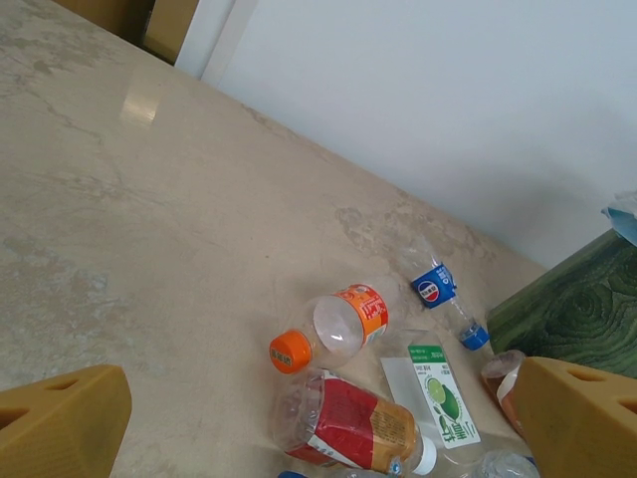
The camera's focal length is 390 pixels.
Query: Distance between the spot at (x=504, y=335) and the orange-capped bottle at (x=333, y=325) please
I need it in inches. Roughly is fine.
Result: 13 in
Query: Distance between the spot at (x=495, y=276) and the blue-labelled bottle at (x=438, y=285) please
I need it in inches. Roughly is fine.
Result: 10 in
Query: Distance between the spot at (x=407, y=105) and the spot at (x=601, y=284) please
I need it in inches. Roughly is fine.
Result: 14 in
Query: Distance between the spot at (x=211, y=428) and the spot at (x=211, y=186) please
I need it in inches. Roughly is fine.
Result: 10 in
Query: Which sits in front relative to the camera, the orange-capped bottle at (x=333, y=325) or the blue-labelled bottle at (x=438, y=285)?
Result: The orange-capped bottle
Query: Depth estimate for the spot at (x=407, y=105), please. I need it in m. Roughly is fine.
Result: 0.59 m
